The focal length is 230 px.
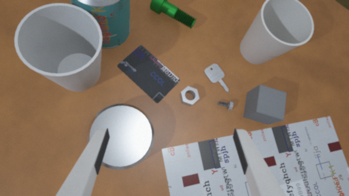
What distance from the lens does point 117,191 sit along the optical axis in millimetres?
309

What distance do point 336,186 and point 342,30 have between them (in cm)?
30.0

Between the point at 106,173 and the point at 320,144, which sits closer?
the point at 106,173

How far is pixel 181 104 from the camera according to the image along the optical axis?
0.358 meters

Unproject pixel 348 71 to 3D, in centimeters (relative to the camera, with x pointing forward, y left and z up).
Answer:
(43.5, -32.6, 5.0)

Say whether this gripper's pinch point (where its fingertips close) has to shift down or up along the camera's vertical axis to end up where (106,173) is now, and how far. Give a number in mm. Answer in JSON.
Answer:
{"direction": "down", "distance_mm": 83}

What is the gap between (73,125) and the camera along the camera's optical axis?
0.322 meters

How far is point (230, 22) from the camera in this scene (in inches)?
16.39

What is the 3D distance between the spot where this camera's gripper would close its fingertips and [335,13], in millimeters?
506

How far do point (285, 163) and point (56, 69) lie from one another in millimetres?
371

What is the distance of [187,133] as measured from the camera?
348 millimetres

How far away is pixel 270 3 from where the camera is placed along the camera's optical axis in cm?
34.0

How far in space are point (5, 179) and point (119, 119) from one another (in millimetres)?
158

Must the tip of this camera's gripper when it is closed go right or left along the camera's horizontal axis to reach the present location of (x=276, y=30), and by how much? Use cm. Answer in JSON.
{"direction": "right", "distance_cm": 17.1}

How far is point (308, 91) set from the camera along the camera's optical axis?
40.7 centimetres

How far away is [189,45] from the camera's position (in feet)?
1.276

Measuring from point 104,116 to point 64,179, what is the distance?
97 mm

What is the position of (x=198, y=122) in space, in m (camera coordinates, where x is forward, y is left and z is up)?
(0.355, -0.037, -0.037)

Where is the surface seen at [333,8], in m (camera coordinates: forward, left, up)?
(0.472, -0.324, 0.182)

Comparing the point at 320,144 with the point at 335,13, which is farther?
the point at 335,13

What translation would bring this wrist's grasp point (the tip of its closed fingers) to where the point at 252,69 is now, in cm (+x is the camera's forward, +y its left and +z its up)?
(26.8, -13.6, 6.9)

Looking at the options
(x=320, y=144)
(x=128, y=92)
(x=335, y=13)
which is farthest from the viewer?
(x=335, y=13)

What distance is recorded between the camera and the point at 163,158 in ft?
1.087

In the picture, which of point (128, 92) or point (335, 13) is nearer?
point (128, 92)

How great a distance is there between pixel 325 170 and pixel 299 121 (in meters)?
0.085

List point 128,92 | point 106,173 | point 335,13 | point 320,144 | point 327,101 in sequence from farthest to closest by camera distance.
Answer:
point 335,13
point 327,101
point 320,144
point 128,92
point 106,173

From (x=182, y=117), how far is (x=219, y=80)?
0.089 m
